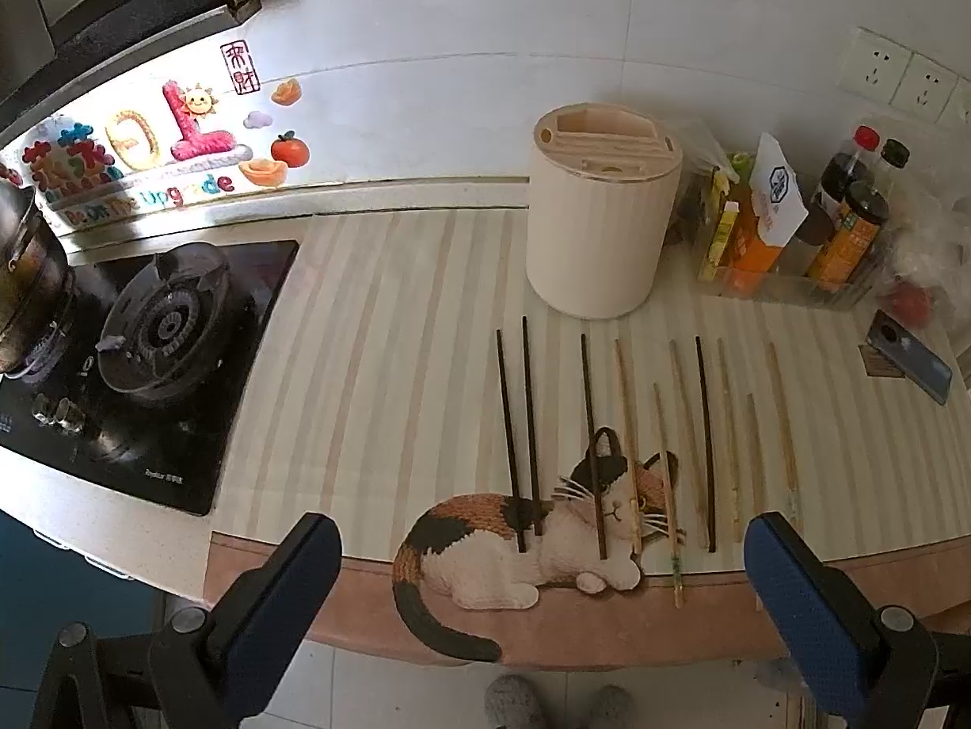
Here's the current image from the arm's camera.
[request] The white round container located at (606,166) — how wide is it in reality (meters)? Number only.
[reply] 0.152
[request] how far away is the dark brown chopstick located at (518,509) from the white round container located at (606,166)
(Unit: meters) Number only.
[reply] 0.359
